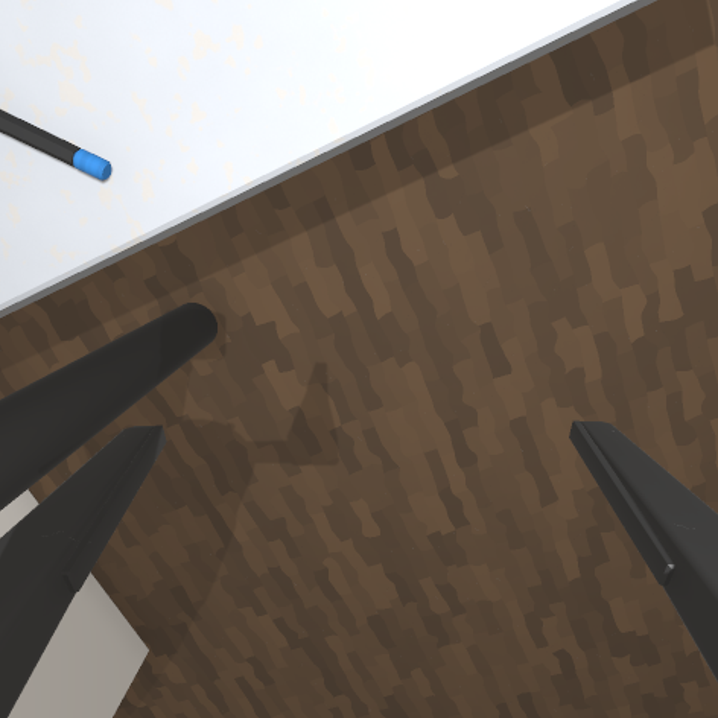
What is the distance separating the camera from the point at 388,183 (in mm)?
818

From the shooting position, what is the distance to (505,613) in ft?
3.641

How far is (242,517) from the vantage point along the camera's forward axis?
1078 millimetres

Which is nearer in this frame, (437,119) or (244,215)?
(437,119)

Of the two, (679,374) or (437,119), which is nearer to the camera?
(437,119)

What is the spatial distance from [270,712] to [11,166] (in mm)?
1506

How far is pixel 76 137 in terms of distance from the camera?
189 mm

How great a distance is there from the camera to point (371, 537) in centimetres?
106.8

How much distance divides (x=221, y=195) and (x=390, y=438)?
831mm

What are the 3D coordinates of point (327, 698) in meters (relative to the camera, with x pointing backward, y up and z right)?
(-1.251, -0.896, -0.082)

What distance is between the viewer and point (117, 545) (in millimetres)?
1133

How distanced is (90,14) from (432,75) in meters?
0.126

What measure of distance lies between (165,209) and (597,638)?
1332 mm

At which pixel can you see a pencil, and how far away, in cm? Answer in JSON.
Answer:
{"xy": [25, 133], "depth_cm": 18.3}

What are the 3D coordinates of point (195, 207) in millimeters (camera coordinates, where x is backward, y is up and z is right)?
(-194, 61, -66)

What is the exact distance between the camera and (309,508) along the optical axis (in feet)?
3.462

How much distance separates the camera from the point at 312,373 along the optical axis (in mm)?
947
